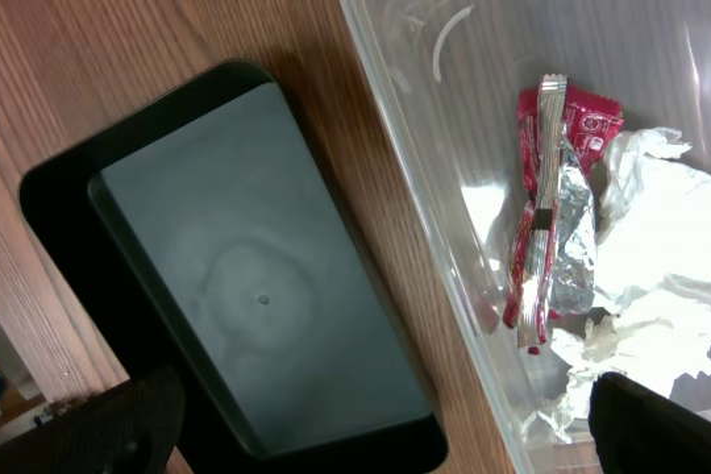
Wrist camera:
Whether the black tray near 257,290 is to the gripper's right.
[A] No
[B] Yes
A

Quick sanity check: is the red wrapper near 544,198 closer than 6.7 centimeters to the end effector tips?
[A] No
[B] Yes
A

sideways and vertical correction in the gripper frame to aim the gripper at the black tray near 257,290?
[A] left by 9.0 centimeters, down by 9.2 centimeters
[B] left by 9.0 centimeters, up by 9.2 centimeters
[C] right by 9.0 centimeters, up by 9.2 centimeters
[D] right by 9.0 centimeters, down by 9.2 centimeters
A

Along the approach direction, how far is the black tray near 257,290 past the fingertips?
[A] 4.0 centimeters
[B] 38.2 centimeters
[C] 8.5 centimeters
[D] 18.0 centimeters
D

